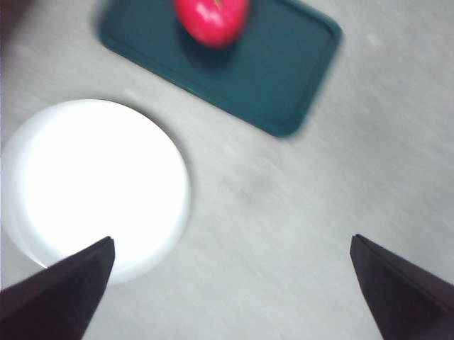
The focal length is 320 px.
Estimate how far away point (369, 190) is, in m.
0.397
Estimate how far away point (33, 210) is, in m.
0.340
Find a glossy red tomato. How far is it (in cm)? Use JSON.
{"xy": [215, 23], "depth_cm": 32.5}
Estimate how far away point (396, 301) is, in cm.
9.4
